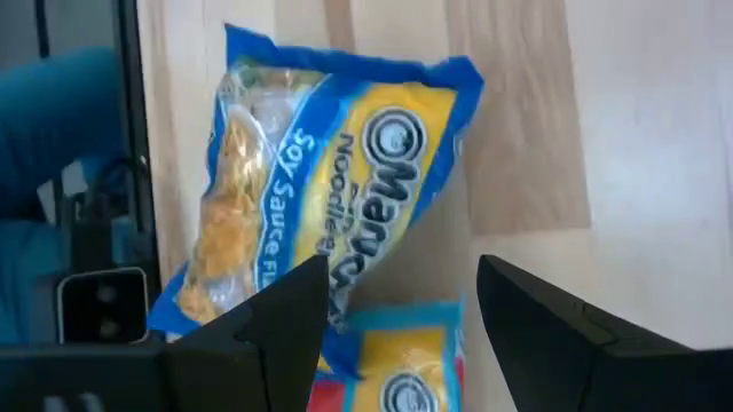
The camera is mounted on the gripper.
> Work out how far the blue soy sauce packet at pixel x=333, y=172 is from the camera's viewpoint. I need it in cm. A rough figure will do. Reply in plain English.
From the lens, the blue soy sauce packet at pixel x=333, y=172 is about 13 cm away.
> The spot at x=370, y=319: more than 8.2 cm from the lens or not? True or false?
True
> Need the closer of the spot at x=274, y=251 and the spot at x=135, y=84 to the camera. Reply in plain English.
Of the spot at x=274, y=251 and the spot at x=135, y=84, the one in front from the camera's view is the spot at x=274, y=251.
> How far from the blue soy sauce packet at pixel x=333, y=172 is the spot at x=530, y=79, in cm? A rough figure will do. Reply in plain English.
distance from the spot at x=530, y=79 to the blue soy sauce packet at pixel x=333, y=172 is roughly 9 cm
